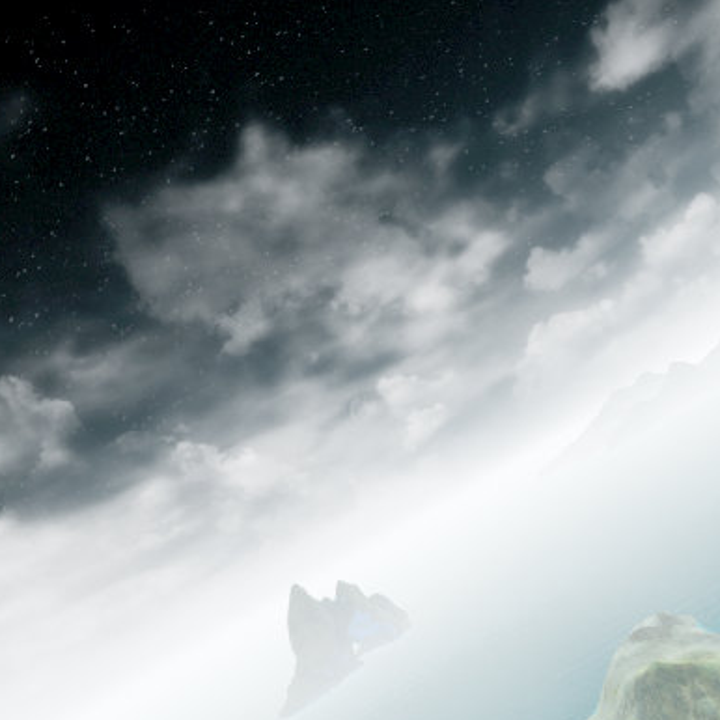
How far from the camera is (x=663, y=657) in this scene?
63.1m

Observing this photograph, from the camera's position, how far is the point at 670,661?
6119cm

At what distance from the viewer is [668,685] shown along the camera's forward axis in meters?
51.6

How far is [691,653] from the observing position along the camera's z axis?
201ft
